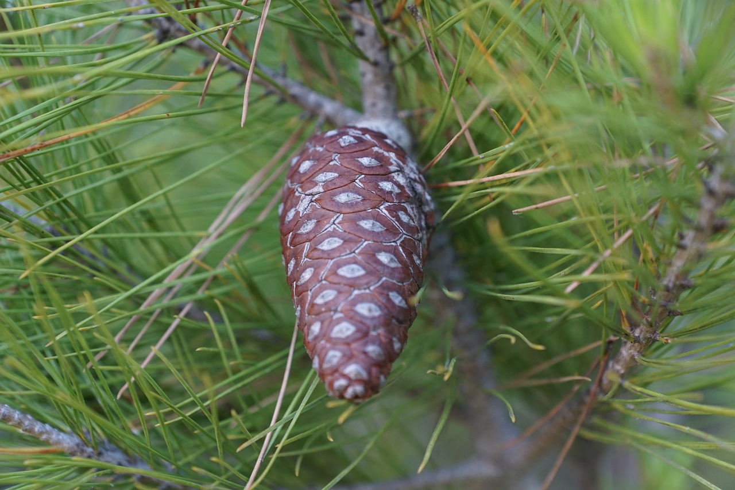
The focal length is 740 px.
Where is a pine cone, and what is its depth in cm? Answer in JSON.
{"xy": [354, 254], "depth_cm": 22.5}
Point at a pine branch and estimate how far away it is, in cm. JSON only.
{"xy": [673, 280], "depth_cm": 20.9}
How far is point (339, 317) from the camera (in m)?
0.21
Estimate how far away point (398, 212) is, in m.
0.24
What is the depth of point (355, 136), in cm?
25.4
